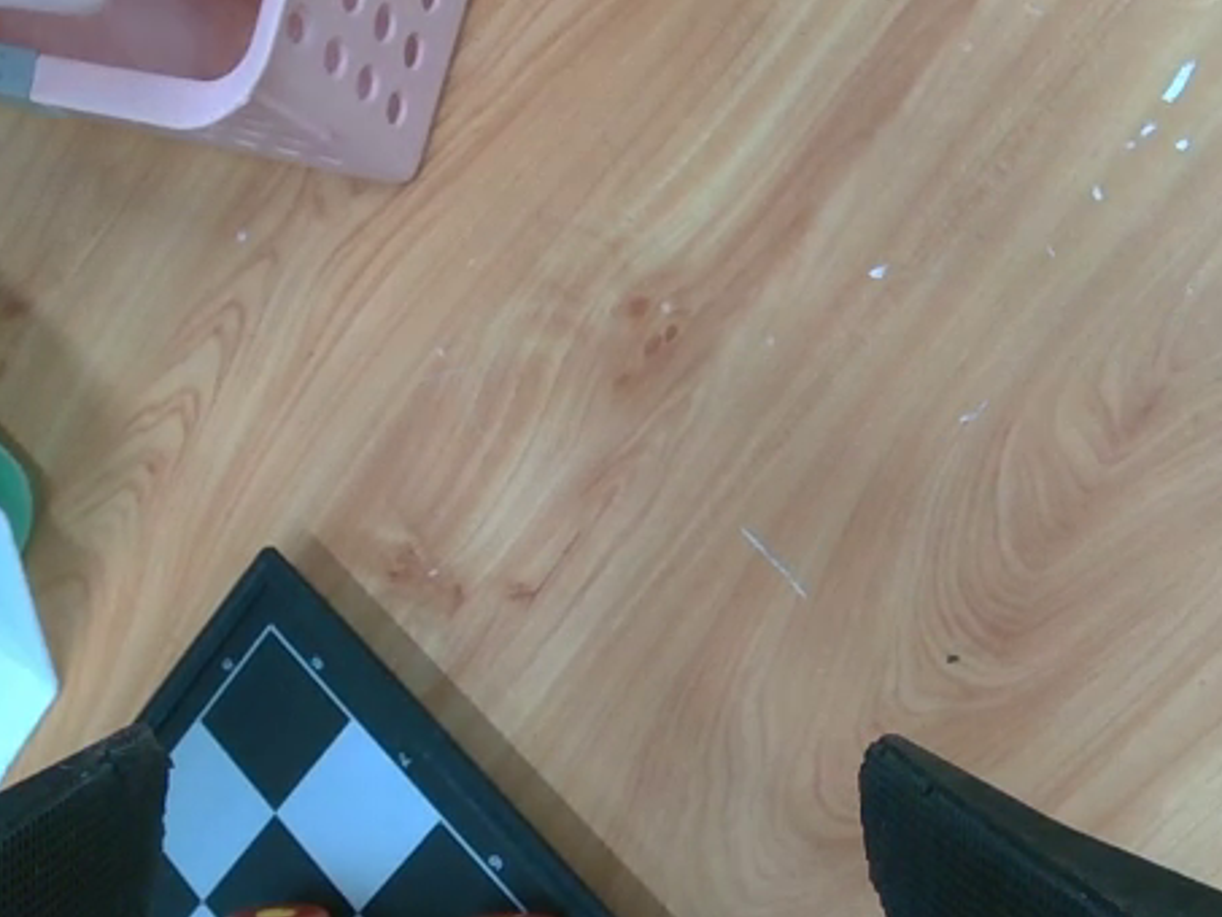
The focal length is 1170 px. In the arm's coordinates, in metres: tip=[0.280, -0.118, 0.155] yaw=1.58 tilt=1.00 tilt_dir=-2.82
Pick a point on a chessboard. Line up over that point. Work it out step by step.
Chessboard: pixel (338, 810)
Spot straight below the gripper: (772, 715)
Gap right in the image: about -0.108 m
Gap up in the image: about -0.027 m
Image right, in the arm's axes = (cos(yaw), sin(yaw)) = (cos(1.58), sin(1.58)) = (-0.009, 1.000)
Image up, in the arm's axes = (-sin(yaw), cos(yaw)) = (-1.000, -0.009)
Move = gap right * image right + gap up * image up = -0.108 * (-0.009, 1.000) + (-0.027) * (-1.000, -0.009) = (0.028, -0.108) m
Goal = tip + move = (0.280, -0.118) + (0.028, -0.108) = (0.308, -0.226) m
Distance to move = sqrt(0.028^2 + (-0.108)^2) = 0.112 m
Lined up already (within 0.02 m)? 0.112 >= 0.02, so no
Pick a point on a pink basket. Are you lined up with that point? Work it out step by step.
Pink basket: pixel (260, 47)
Spot straight below the gripper: (772, 715)
Gap right in the image: about -0.085 m
Gap up in the image: about 0.138 m
Image right, in the arm's axes = (cos(yaw), sin(yaw)) = (cos(1.58), sin(1.58)) = (-0.009, 1.000)
Image up, in the arm's axes = (-sin(yaw), cos(yaw)) = (-1.000, -0.009)
Move = gap right * image right + gap up * image up = -0.085 * (-0.009, 1.000) + 0.138 * (-1.000, -0.009) = (-0.137, -0.086) m
Goal = tip + move = (0.280, -0.118) + (-0.137, -0.086) = (0.143, -0.204) m
Distance to move = sqrt((-0.137)^2 + (-0.086)^2) = 0.162 m
Lined up (within 0.02 m)? 0.162 >= 0.02, so no
